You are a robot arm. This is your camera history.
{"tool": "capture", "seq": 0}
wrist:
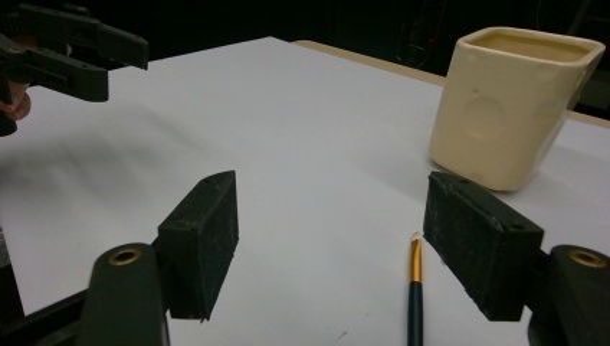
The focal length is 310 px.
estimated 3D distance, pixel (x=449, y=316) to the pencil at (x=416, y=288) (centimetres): 2
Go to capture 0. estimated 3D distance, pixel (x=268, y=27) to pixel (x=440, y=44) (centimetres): 108
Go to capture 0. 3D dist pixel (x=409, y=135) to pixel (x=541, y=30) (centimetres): 177
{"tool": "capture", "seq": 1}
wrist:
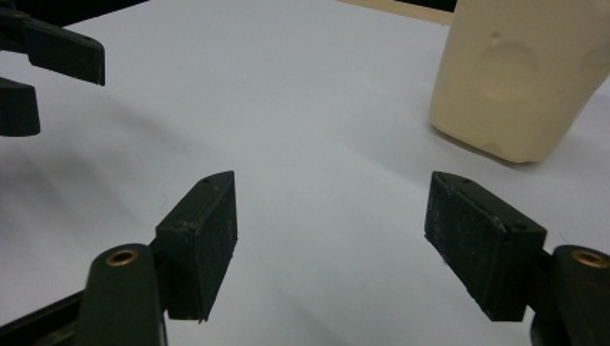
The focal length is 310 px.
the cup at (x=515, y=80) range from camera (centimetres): 17
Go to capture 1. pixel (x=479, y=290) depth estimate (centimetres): 7
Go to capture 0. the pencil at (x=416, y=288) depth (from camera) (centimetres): 18
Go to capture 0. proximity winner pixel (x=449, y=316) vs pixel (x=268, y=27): pixel (x=449, y=316)
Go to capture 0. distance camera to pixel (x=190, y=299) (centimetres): 7
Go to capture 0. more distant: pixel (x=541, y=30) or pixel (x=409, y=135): pixel (x=541, y=30)
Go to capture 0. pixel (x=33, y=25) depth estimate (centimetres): 23
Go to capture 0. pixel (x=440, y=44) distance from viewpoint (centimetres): 193
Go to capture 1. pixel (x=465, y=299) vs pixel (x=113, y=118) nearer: pixel (x=465, y=299)
